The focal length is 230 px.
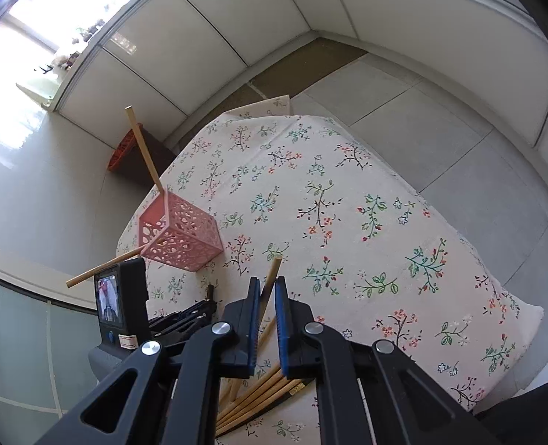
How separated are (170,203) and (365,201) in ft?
0.766

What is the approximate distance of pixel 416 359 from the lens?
151 mm

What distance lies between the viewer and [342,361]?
0.059 metres

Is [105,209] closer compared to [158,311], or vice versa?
[158,311]

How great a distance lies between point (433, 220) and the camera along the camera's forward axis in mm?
192

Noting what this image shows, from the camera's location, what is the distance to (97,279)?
18.3 centimetres

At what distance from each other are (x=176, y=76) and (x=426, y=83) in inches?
40.86

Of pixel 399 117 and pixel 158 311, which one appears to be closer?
pixel 158 311

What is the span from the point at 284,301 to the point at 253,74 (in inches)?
47.91

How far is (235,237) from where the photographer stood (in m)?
0.314

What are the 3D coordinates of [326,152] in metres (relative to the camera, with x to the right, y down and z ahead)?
(0.070, -0.094, 0.289)

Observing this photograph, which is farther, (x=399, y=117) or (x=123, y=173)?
(x=123, y=173)

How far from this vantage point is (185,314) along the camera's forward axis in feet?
0.822

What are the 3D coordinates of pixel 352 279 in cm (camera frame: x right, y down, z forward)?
(8.0, 5.7, 21.5)

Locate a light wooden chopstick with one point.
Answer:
[273, 273]

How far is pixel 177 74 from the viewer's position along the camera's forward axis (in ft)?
2.720

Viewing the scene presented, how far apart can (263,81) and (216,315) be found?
1060 mm

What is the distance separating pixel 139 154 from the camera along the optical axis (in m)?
0.812
